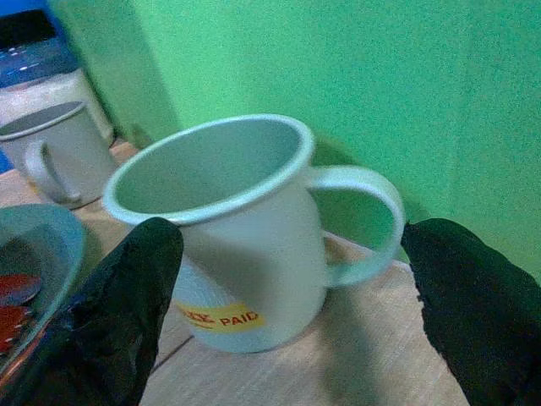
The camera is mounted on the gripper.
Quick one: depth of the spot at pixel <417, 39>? 0.110 m
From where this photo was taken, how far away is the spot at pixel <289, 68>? 0.158 m
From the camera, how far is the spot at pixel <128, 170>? 0.150 m
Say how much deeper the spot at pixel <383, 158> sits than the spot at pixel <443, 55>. 0.038 m
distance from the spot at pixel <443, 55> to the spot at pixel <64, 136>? 0.289 m
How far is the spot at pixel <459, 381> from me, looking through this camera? 0.074 m
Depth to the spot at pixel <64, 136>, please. 0.284 m
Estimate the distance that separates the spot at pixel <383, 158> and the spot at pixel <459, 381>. 0.092 m
